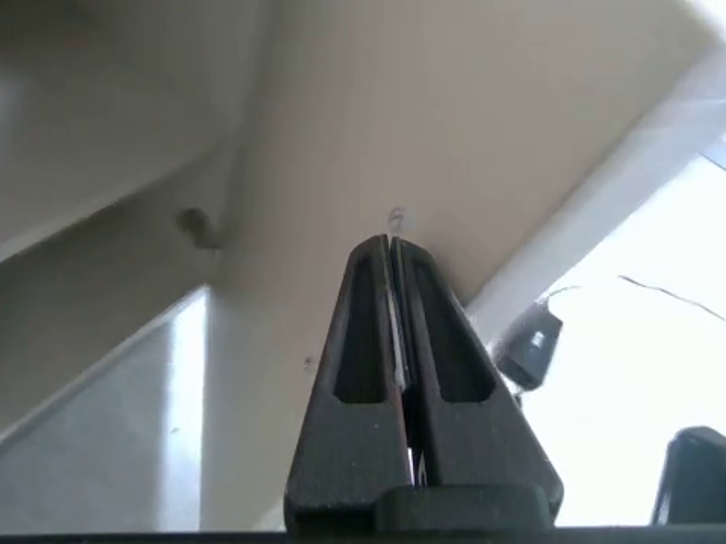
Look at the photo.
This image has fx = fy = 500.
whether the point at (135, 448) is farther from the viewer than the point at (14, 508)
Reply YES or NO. YES.
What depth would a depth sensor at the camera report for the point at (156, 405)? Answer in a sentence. I'd say 70.7 centimetres.
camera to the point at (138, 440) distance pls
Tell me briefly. Close to 67.2 centimetres.
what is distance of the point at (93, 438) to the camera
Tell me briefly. 64.8 centimetres, roughly.
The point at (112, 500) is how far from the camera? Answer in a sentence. It's about 62.2 centimetres away.
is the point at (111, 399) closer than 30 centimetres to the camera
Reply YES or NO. NO.
